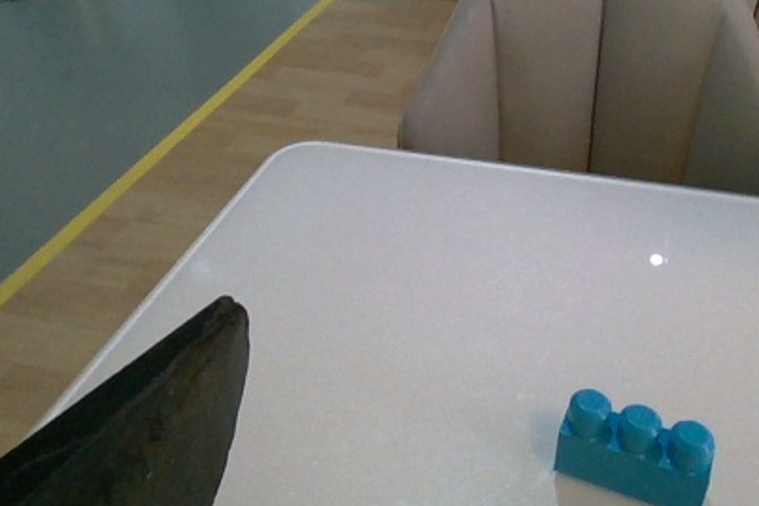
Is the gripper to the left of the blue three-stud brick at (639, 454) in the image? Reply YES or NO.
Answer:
YES
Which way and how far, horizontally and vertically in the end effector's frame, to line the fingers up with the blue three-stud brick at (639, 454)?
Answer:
right by 8.4 centimetres, down by 30.1 centimetres
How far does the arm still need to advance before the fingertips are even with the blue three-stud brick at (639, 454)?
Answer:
around 22.7 centimetres
